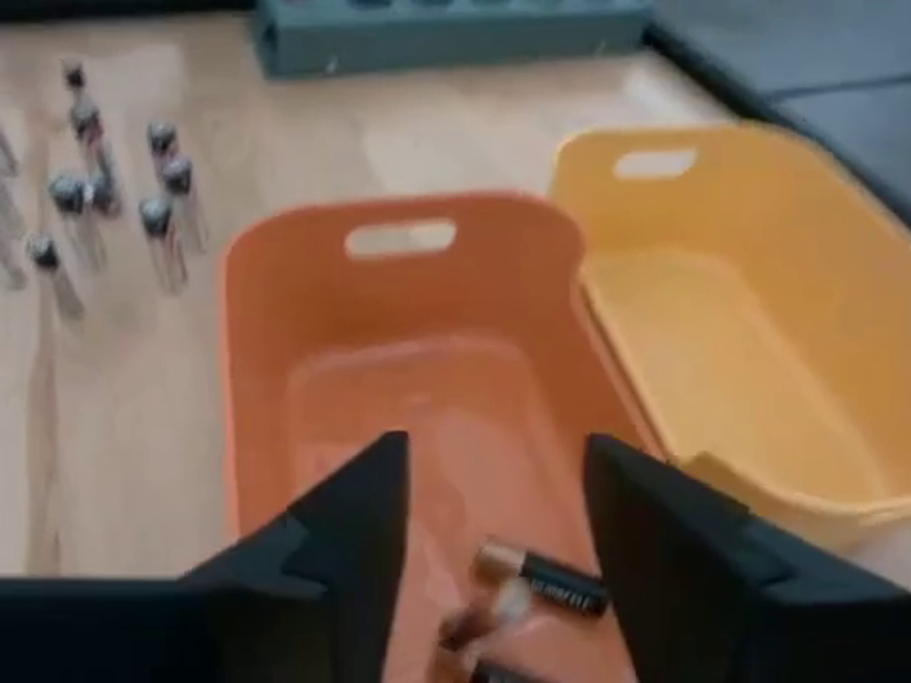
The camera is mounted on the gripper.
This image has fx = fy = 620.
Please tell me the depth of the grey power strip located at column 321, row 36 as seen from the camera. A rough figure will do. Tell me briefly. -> Around 438 millimeters.
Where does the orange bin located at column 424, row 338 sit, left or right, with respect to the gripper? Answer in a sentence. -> It's left for the orange bin located at column 424, row 338.
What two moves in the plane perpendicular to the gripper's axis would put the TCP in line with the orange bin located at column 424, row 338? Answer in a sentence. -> Go 20 millimeters left and 46 millimeters down.
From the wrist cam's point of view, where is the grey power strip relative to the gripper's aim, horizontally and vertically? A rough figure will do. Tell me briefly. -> 98 millimeters left and 108 millimeters up.
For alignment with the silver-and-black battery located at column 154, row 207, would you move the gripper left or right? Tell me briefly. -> Hmm, left.
